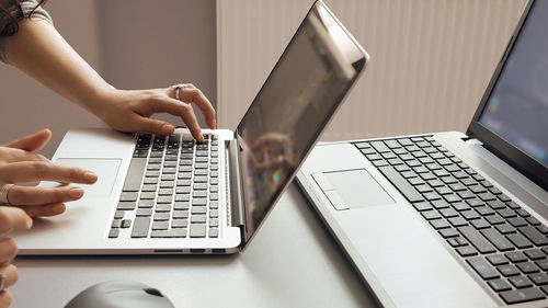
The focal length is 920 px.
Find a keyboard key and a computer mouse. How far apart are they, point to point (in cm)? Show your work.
Keyboard key: pixel (401, 184), depth ≈ 106.2 cm
Computer mouse: pixel (120, 296), depth ≈ 82.0 cm
Gap in the image plane ≈ 29.9 cm
Depth gap = 106.2 - 82.0 = 24.2 cm
Straight-line distance = sqrt(gap in the image plane^2 + depth gap^2) = sqrt(29.9^2 + 24.2^2) = 38.5 cm
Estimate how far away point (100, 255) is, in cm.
93.4
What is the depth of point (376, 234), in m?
0.96
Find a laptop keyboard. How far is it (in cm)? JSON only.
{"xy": [170, 189], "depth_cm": 105.1}
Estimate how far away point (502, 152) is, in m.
1.12
